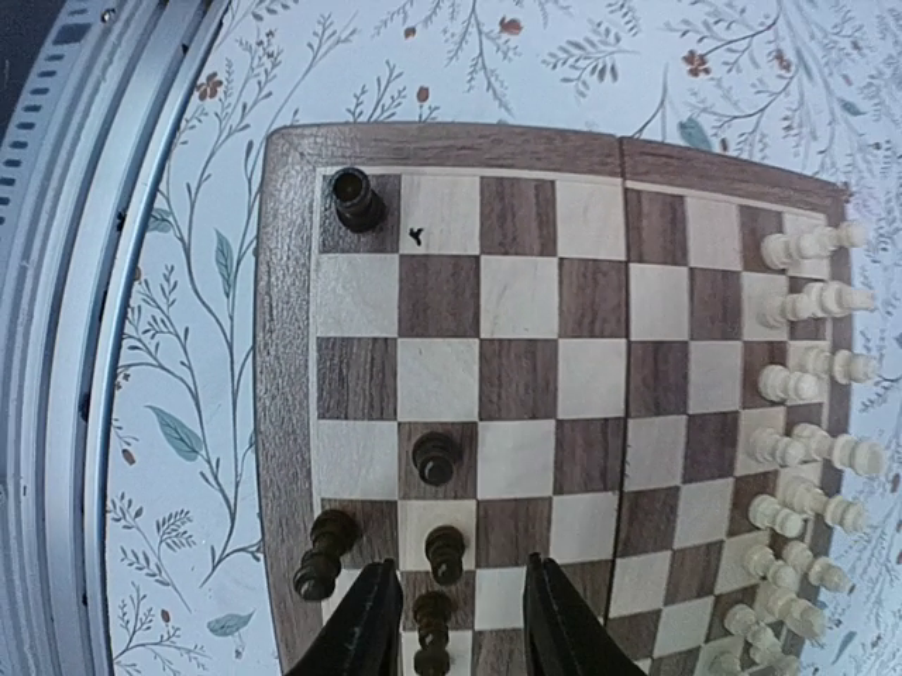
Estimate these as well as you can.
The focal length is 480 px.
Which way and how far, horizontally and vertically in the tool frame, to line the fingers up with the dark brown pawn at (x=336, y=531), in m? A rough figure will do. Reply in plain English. You'd move 0.04 m left and 0.04 m down.
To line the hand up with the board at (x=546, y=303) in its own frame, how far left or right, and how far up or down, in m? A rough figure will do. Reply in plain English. It's 0.03 m right and 0.02 m up.
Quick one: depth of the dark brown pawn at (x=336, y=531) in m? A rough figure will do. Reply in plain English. Roughly 0.16 m from the viewpoint.
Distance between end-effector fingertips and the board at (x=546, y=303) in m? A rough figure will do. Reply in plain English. I'd put it at 0.11 m.
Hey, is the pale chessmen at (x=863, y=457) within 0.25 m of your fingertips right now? yes
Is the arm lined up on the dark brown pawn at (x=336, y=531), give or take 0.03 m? no
